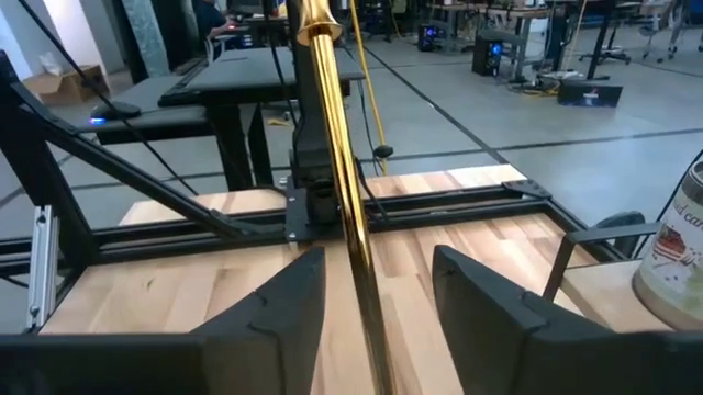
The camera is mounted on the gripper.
Left/right offset of the stem at column 354, row 229 with respect to the end effector? Left by 0.9 centimetres
Based on the wrist camera, what up or down move of the end effector aligns it with the stem at column 354, row 229? Up by 1.9 centimetres
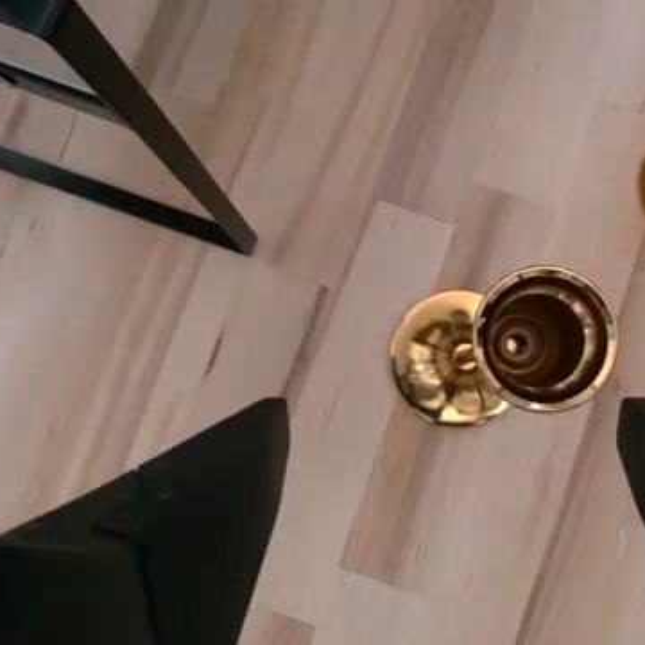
Left/right offset of the brass candle stick holder at column 518, row 341 with respect to the end effector? Right by 1.6 centimetres
Based on the wrist camera, what up or down move of the end effector aligns it with the brass candle stick holder at column 518, row 341? Up by 0.6 centimetres
